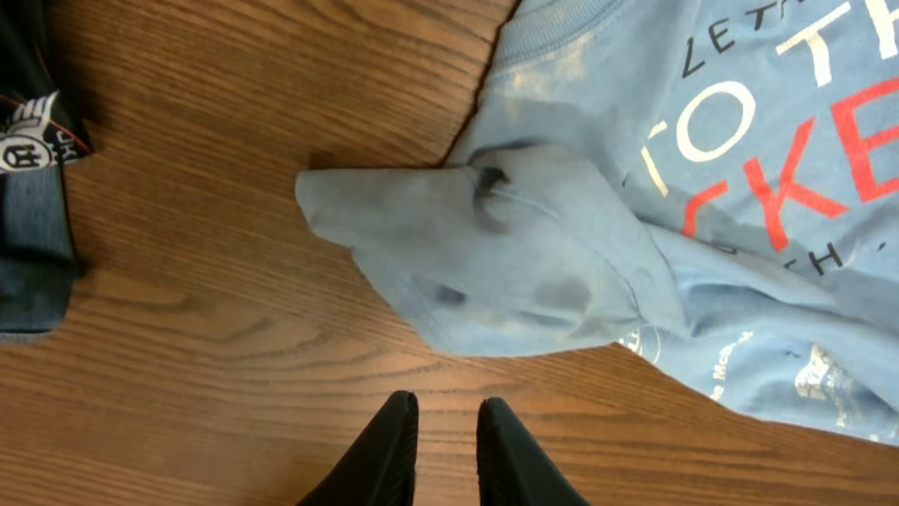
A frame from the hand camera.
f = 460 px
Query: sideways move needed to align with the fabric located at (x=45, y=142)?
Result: About 152 millimetres to the left, I think.
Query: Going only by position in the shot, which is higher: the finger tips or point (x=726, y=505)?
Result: The finger tips are higher in the shot.
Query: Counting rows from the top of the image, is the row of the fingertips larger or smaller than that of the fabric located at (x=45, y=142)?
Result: The row number is larger for the fingertips.
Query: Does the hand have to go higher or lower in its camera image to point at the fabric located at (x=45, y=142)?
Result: Up, toward the fabric located at (x=45, y=142).
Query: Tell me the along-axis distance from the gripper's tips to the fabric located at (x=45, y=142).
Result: 100 millimetres forward.
